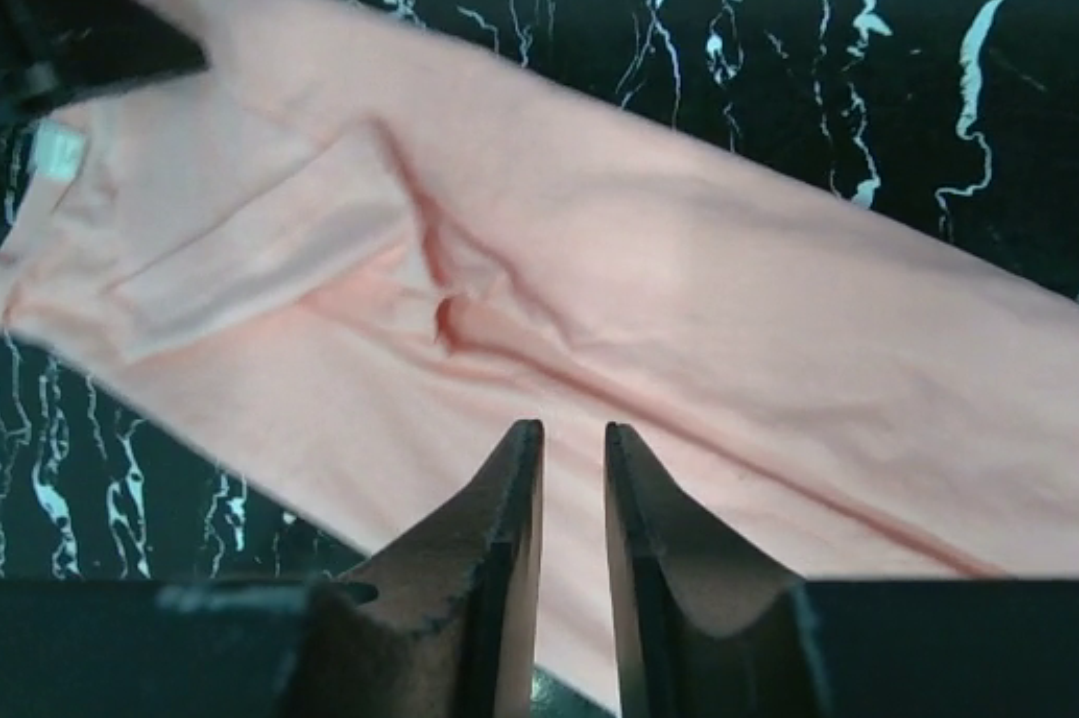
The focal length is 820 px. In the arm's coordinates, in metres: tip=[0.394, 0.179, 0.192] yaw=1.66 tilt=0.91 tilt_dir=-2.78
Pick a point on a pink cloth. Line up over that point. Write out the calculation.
Pink cloth: at (351, 249)
Where the gripper would land: (727, 384)
Offset right in the image ≈ -0.161 m
Offset up in the image ≈ 0.058 m
Image right, in the arm's axes = (cos(yaw), sin(yaw)) = (cos(1.66), sin(1.66)) = (-0.089, 0.996)
Image up, in the arm's axes = (-sin(yaw), cos(yaw)) = (-0.996, -0.089)
Move = offset right × image right + offset up × image up = -0.161 × (-0.089, 0.996) + 0.058 × (-0.996, -0.089) = (-0.043, -0.166) m
Goal = tip + move = (0.394, 0.179) + (-0.043, -0.166) = (0.351, 0.013) m
Length of the move = √((-0.043)² + (-0.166)²) = 0.171 m
Already lined up (within 0.02 m)? 0.171 ≥ 0.02, so no
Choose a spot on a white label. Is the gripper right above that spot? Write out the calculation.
White label: at (59, 145)
Where the gripper would land: (727, 384)
Offset right in the image ≈ -0.339 m
Offset up in the image ≈ 0.121 m
Image right, in the arm's axes = (cos(yaw), sin(yaw)) = (cos(1.66), sin(1.66)) = (-0.089, 0.996)
Image up, in the arm's axes = (-sin(yaw), cos(yaw)) = (-0.996, -0.089)
Move = offset right × image right + offset up × image up = -0.339 × (-0.089, 0.996) + 0.121 × (-0.996, -0.089) = (-0.090, -0.348) m
Goal = tip + move = (0.394, 0.179) + (-0.090, -0.348) = (0.304, -0.169) m
Length of the move = √((-0.090)² + (-0.348)²) = 0.359 m
Lined up (within 0.02 m)? 0.359 ≥ 0.02, so no
